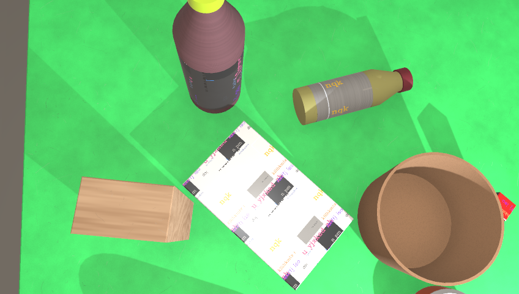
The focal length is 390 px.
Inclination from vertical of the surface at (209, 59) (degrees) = 25°
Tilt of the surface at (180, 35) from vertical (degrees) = 26°
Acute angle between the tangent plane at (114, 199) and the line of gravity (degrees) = 90°
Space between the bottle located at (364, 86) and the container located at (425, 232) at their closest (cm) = 8 cm
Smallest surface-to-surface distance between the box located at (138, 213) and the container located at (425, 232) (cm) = 19 cm
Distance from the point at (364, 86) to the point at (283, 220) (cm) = 19 cm
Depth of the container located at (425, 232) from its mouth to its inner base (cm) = 8 cm
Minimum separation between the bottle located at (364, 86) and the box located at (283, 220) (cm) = 5 cm
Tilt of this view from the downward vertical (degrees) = 13°
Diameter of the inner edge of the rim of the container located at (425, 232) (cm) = 13 cm
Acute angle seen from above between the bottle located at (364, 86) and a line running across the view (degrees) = 16°
